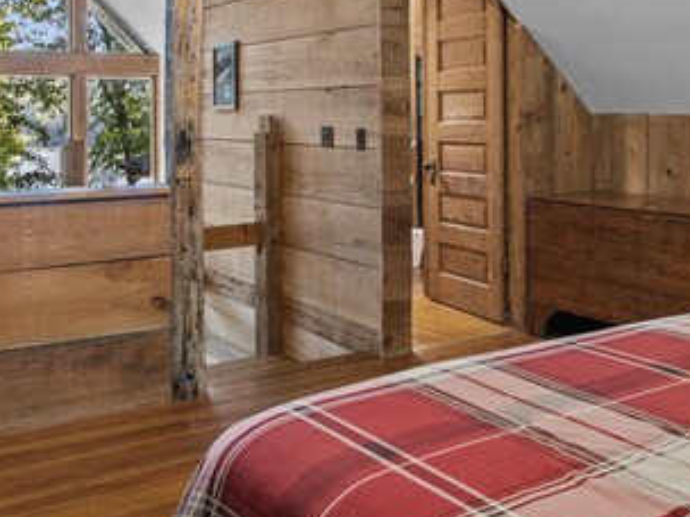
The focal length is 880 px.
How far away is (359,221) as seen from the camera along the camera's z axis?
157 inches

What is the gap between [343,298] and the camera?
13.6 ft

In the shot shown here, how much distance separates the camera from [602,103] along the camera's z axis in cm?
419

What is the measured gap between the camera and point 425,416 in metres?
1.13

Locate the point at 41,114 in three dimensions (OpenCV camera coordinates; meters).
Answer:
(-2.58, -1.23, 7.30)

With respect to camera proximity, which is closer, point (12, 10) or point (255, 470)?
point (255, 470)

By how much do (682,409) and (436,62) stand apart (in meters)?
4.00

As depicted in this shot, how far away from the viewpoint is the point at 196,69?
3221 millimetres

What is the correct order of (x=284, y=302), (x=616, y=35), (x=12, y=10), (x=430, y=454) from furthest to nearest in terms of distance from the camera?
(x=12, y=10), (x=284, y=302), (x=616, y=35), (x=430, y=454)

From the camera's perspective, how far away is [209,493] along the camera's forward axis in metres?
1.11

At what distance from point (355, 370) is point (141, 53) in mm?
4827

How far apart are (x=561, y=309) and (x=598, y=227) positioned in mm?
445

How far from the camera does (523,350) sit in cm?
143

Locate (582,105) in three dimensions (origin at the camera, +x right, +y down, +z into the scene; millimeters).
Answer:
(1133, -741, 4285)

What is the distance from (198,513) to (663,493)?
1.78ft

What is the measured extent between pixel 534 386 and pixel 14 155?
6755 millimetres

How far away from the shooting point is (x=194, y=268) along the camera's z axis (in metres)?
3.26

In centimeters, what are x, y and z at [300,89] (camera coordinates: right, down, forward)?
(-22, -84, 431)

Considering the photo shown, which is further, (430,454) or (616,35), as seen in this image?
(616,35)

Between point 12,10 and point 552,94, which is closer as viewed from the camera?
point 552,94

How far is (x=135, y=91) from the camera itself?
301 inches

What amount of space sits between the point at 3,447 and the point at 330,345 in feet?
6.00

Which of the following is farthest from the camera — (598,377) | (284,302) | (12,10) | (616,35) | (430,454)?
(12,10)
